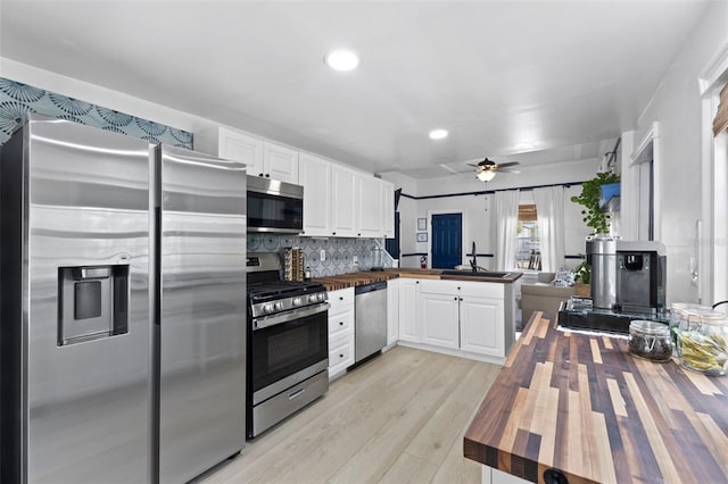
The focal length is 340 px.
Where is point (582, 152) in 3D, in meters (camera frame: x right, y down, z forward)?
(3.34, -1.36, 5.14)

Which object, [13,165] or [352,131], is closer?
[13,165]

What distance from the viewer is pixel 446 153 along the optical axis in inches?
157

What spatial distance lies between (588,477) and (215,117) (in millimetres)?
3072

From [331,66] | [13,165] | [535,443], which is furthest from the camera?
[331,66]

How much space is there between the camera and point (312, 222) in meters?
3.28

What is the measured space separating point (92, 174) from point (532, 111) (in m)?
2.86

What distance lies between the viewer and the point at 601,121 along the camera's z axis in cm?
283

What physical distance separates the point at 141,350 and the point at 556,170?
6.41 m

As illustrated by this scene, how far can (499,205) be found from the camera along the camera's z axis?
251 inches

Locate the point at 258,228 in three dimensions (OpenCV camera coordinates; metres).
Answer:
(-0.81, -0.10, 2.59)

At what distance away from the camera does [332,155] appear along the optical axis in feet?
13.1

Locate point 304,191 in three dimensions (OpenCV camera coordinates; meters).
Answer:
(-0.56, -0.48, 3.18)

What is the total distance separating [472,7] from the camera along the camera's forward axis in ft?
4.74

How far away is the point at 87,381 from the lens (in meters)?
1.43

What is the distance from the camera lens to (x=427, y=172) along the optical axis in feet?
21.2

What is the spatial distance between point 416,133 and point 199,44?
6.47 feet

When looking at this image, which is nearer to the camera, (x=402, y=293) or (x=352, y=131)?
(x=352, y=131)

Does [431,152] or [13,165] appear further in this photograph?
[431,152]

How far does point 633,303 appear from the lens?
164cm

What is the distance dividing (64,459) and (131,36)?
1.92 metres

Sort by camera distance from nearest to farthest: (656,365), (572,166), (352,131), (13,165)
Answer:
1. (656,365)
2. (13,165)
3. (352,131)
4. (572,166)

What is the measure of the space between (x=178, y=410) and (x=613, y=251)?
7.72 ft
